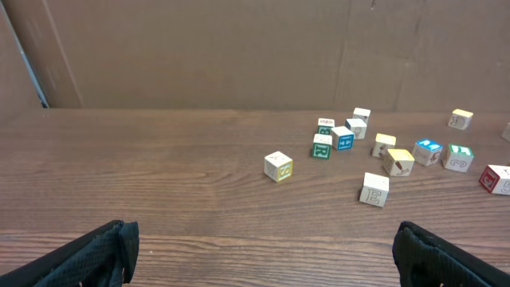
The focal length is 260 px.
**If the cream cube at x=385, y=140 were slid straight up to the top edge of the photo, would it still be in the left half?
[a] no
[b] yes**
a

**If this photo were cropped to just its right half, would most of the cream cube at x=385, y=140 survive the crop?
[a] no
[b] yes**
b

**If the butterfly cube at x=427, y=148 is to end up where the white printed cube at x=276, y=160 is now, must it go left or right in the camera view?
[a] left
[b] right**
a

